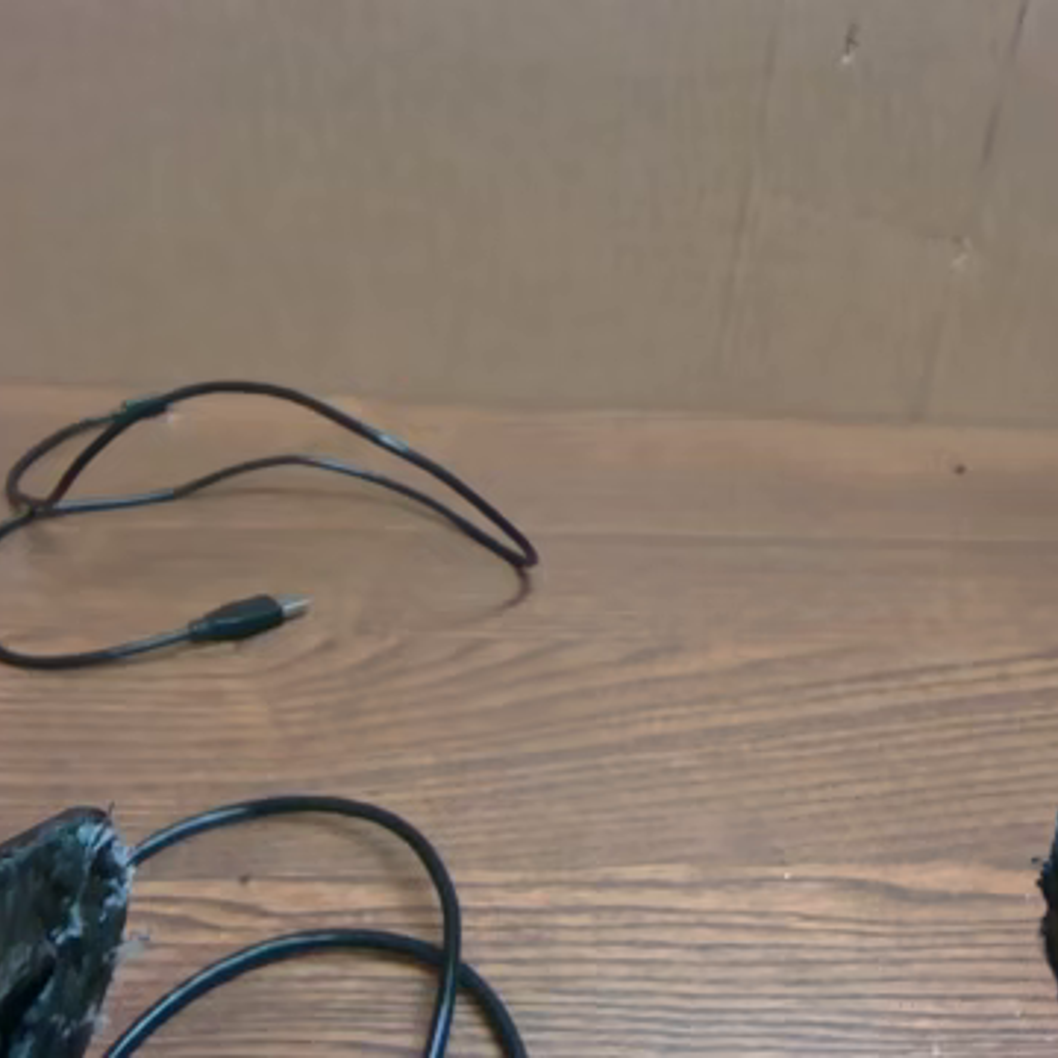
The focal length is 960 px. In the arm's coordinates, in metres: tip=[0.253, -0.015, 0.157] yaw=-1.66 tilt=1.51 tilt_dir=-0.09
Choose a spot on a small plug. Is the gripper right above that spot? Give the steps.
Small plug: at (254, 615)
Going straight down, the gripper lands: below the picture
Gap right in the picture ≈ -0.125 m
Gap up in the picture ≈ 0.254 m
Picture right, in the arm's axes = (cos(yaw), sin(yaw)) = (cos(-1.66), sin(-1.66)) = (-0.089, -0.996)
Picture up, in the arm's axes = (-sin(yaw), cos(yaw)) = (0.996, -0.089)
Move = gap right × picture right + gap up × picture up = -0.125 × (-0.089, -0.996) + 0.254 × (0.996, -0.089) = (0.264, 0.102) m
New position = tip + move = (0.253, -0.015) + (0.264, 0.102) = (0.517, 0.087) m
Length of the move = √(0.264² + 0.102²) = 0.283 m
Lined up (within 0.02 m)? 0.283 ≥ 0.02, so no
